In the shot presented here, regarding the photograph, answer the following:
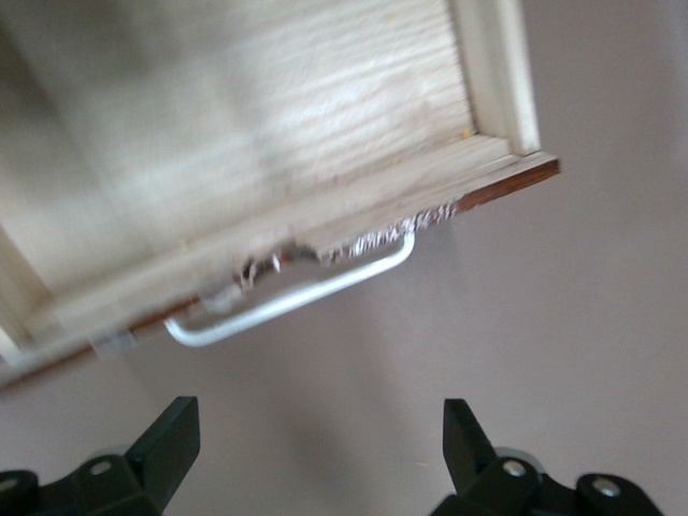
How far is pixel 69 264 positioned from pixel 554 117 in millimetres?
426

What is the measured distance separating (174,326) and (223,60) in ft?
0.536

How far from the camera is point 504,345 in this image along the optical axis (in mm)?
476

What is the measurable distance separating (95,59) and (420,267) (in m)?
0.317

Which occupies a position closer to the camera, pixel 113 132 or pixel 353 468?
pixel 113 132

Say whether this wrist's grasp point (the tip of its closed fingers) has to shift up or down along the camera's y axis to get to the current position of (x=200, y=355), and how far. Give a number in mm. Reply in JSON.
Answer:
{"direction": "down", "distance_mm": 32}

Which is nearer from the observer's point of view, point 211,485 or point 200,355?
point 200,355

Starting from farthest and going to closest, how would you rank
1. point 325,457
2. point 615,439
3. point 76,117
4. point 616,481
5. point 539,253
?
1. point 615,439
2. point 325,457
3. point 539,253
4. point 76,117
5. point 616,481

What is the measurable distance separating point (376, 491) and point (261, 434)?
0.556ft

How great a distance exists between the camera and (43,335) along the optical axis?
0.229 meters

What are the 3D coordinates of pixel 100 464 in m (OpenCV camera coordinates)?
(-0.062, 0.051, 0.103)

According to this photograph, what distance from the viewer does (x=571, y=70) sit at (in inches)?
15.34

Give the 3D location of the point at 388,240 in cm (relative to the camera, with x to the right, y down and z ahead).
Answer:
(2.2, -1.2, 22.4)

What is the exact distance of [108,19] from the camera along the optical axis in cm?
22.6

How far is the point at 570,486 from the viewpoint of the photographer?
1.783 feet

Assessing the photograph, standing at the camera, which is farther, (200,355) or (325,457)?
(325,457)

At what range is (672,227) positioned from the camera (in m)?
0.461

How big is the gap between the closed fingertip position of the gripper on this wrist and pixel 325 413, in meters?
0.320

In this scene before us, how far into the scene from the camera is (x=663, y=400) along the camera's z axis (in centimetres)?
54.4

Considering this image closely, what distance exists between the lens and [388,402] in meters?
0.475

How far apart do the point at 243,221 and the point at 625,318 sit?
464 mm

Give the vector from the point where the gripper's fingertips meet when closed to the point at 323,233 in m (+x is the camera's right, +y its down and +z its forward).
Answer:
(-0.003, -0.078, 0.071)

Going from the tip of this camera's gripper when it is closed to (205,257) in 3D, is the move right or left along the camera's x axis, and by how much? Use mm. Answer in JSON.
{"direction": "left", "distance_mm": 74}

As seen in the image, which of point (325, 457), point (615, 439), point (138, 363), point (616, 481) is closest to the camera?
point (616, 481)

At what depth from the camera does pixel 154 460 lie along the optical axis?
0.116 meters

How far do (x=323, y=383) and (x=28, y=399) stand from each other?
292 millimetres

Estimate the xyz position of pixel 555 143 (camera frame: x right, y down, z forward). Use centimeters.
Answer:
(20.6, -11.8, 41.0)
